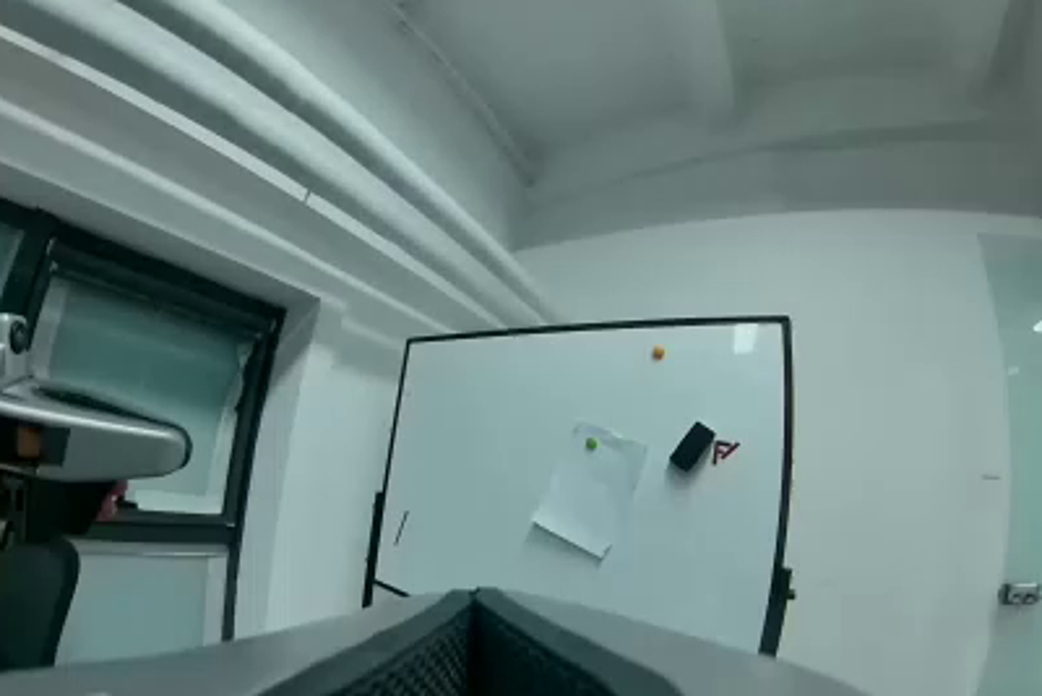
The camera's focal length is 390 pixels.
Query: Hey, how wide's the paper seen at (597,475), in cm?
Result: I'd put it at 22.0 cm.
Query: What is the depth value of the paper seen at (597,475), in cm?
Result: About 96.6 cm from the camera.
